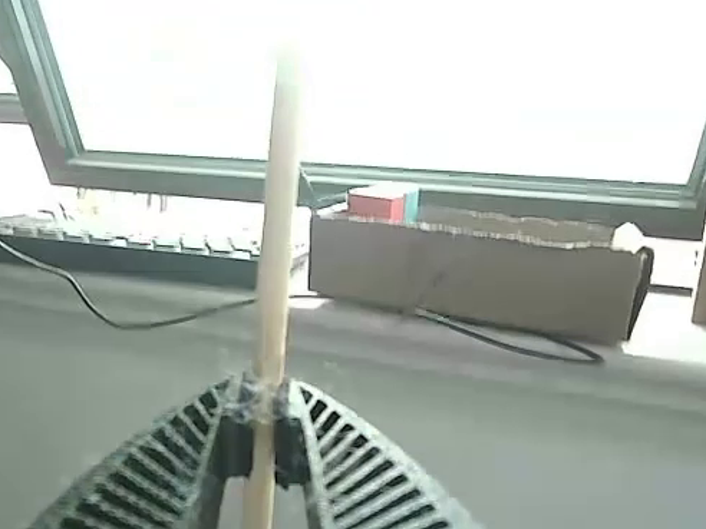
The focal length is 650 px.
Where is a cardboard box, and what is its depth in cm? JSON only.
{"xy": [475, 270], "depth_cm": 35.4}
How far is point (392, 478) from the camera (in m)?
0.097
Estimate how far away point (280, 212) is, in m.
0.123
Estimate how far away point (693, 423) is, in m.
0.350
